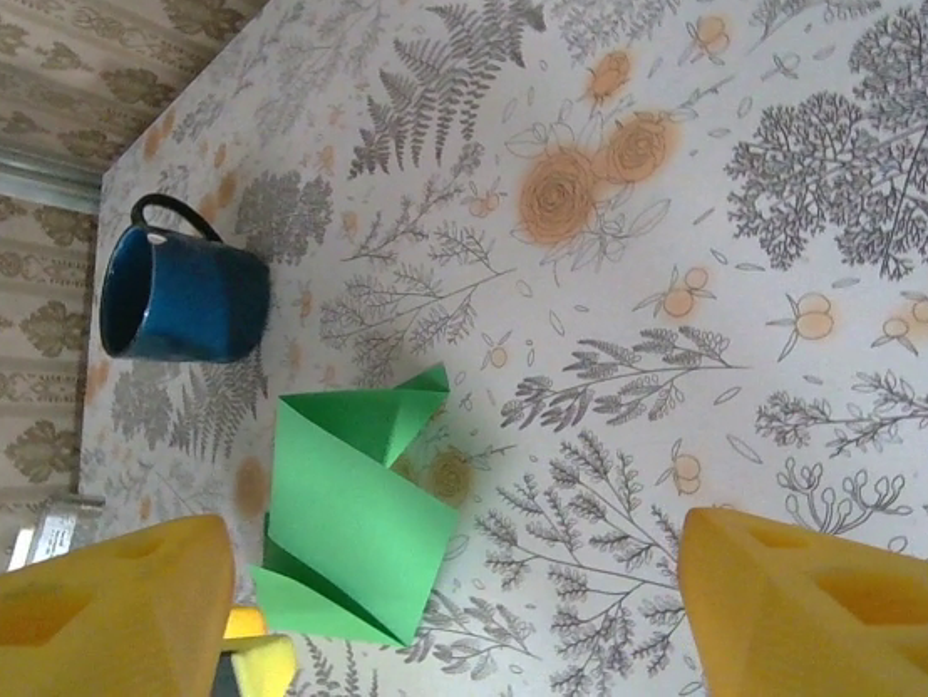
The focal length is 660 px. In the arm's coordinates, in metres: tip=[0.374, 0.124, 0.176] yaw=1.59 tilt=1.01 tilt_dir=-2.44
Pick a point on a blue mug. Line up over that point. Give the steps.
Blue mug: at (185, 299)
Where the gripper would land: (822, 503)
Gap right in the picture: about -0.324 m
Gap up in the picture: about 0.120 m
Picture right, in the arm's axes = (cos(yaw), sin(yaw)) = (cos(1.59), sin(1.59)) = (-0.019, 1.000)
Picture up, in the arm's axes = (-sin(yaw), cos(yaw)) = (-1.000, -0.019)
Move = gap right * picture right + gap up * picture up = -0.324 * (-0.019, 1.000) + 0.120 * (-1.000, -0.019) = (-0.114, -0.326) m
New position = tip + move = (0.374, 0.124) + (-0.114, -0.326) = (0.260, -0.202) m
Length of the move = sqrt((-0.114)^2 + (-0.326)^2) = 0.345 m
Lined up before moving (within 0.02 m)? 0.345 >= 0.02, so no
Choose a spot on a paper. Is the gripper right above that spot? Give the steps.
Paper: at (355, 538)
Where the gripper would land: (822, 503)
Gap right in the picture: about -0.191 m
Gap up in the picture: about -0.016 m
Picture right, in the arm's axes = (cos(yaw), sin(yaw)) = (cos(1.59), sin(1.59)) = (-0.019, 1.000)
Picture up, in the arm's axes = (-sin(yaw), cos(yaw)) = (-1.000, -0.019)
Move = gap right * picture right + gap up * picture up = -0.191 * (-0.019, 1.000) + (-0.016) * (-1.000, -0.019) = (0.020, -0.191) m
New position = tip + move = (0.374, 0.124) + (0.020, -0.191) = (0.394, -0.067) m
Length of the move = sqrt(0.020^2 + (-0.191)^2) = 0.192 m
Lined up (within 0.02 m)? 0.192 >= 0.02, so no
